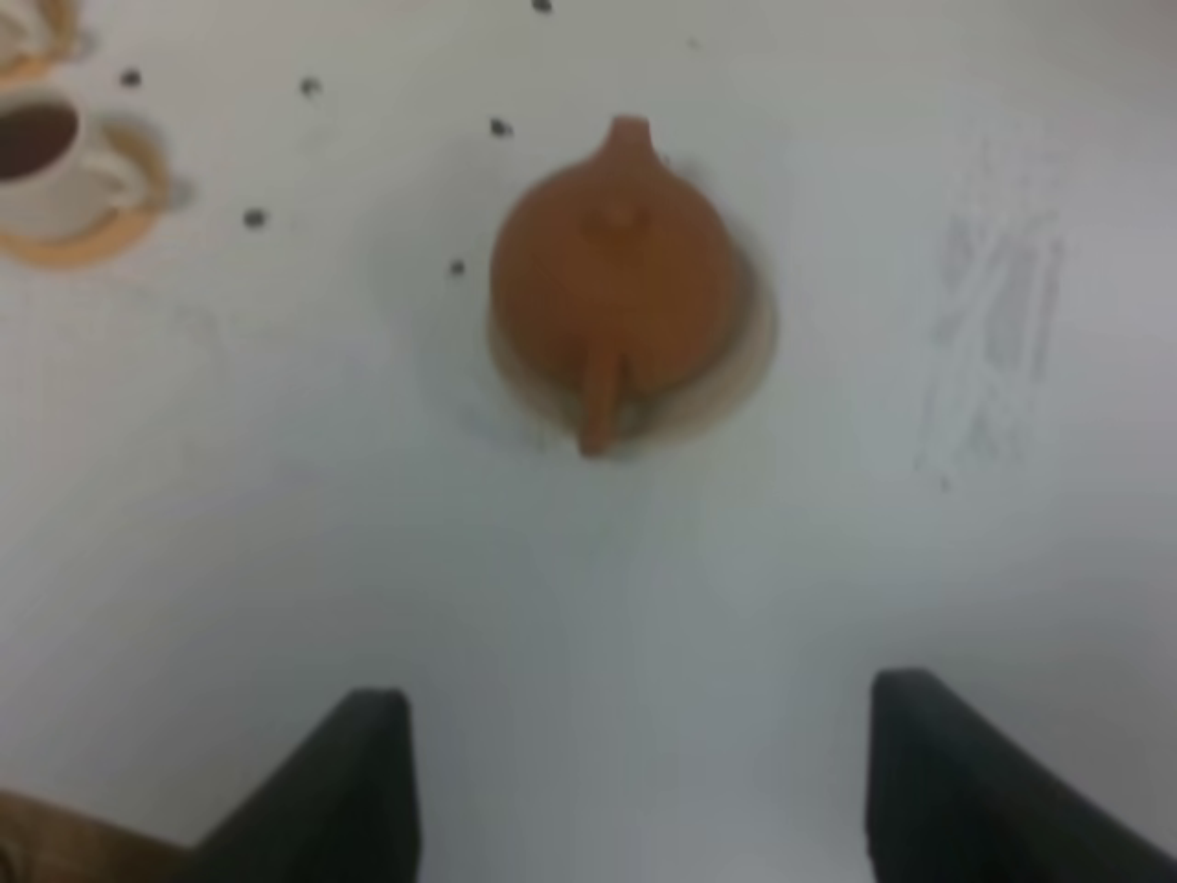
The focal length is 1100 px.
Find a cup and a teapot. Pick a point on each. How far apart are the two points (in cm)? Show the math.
Cup: pixel (46, 159), depth: about 42.0 cm
Teapot: pixel (617, 276), depth: about 36.2 cm
Difference across the image: about 21.8 cm
Depth difference = 42.0 - 36.2 = 5.8 cm
Straight-line distance = sqrt(difference across the image^2 + depth difference^2) = sqrt(21.8^2 + 5.8^2) = 22.6 cm
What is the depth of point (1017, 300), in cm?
42.8
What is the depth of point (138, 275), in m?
0.45
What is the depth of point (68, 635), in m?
0.39
